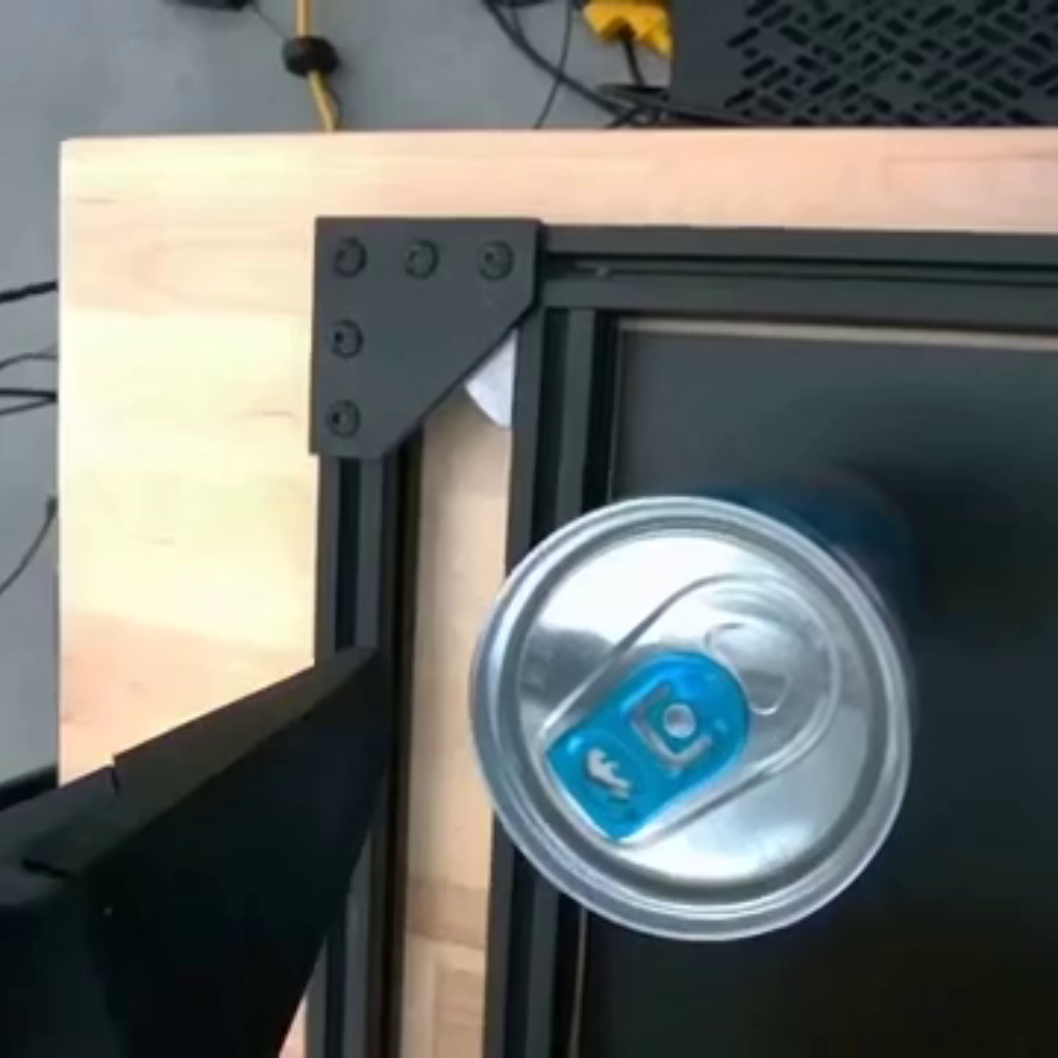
Q1. Guess how far the blue-and-silver soda can is from the lens. Report lengths in centimeters. Reply in plain English.
A1. The distance between the lens and the blue-and-silver soda can is 10.5 cm.

Q2. What gripper opening do I need for the blue-and-silver soda can? Report lengths in centimeters. Reply in plain English.
A2. Edge to edge, the blue-and-silver soda can spans 5.1 cm.

Q3. What's the distance between the blue-and-silver soda can at (692, 665) and the blue pull-tab at (659, 736)? Report lengths in centimeters. Reply in plain English.
A3. Between the blue-and-silver soda can at (692, 665) and the blue pull-tab at (659, 736), the distance is 0.9 cm.

Q4. I'd like the distance from the camera to the blue pull-tab. Report lengths in centimeters. Reply in plain English.
A4. Looking through the camera, the blue pull-tab is about 10.6 cm away.

Q5. Do you know how wide the blue pull-tab is? Report lengths in centimeters. Reply in plain English.
A5. For the blue pull-tab, the width is 1.4 cm.

